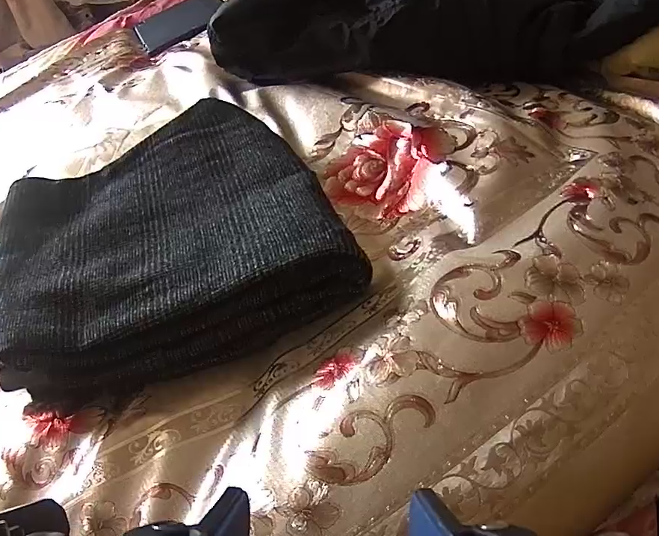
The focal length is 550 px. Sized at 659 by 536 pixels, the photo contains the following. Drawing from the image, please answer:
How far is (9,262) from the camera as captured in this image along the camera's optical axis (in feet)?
1.036

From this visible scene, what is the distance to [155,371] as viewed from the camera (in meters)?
0.283

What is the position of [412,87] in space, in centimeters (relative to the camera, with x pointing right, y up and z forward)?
(6.7, 15.0, 43.9)

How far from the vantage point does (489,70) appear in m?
0.434

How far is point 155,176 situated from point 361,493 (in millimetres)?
273

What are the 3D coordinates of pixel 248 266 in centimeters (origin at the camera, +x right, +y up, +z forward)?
(-4.2, 0.1, 28.7)

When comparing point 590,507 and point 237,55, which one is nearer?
point 590,507

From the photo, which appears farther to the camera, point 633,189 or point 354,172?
point 354,172

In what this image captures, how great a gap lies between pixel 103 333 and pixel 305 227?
0.397 feet

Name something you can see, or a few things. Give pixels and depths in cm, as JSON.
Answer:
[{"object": "black garment", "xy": [409, 16], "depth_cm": 42.7}]

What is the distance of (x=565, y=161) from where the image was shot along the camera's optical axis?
0.339m

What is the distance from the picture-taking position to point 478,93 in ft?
1.338

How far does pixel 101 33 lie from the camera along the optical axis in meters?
0.976

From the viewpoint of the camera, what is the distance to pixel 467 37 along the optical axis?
16.63 inches

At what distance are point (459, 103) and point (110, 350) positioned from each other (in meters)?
0.299

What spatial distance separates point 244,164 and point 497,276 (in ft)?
0.630

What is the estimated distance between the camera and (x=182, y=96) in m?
0.559

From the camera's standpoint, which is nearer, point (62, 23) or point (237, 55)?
point (237, 55)
